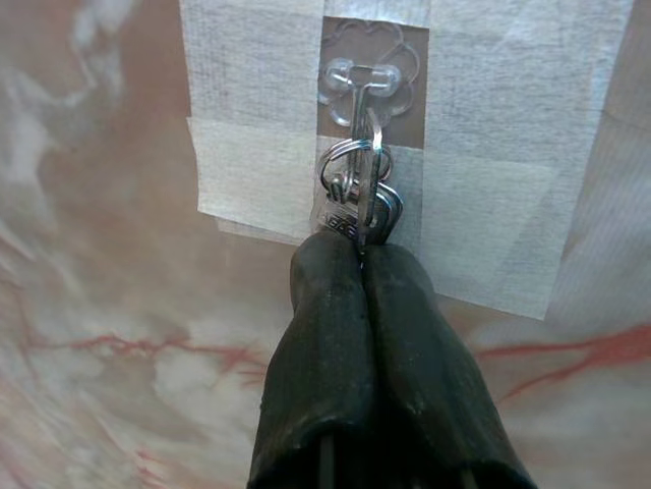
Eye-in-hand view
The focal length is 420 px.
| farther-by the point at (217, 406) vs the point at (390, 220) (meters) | 0.086 |
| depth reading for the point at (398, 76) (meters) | 0.089 |
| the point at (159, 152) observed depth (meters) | 0.119 |
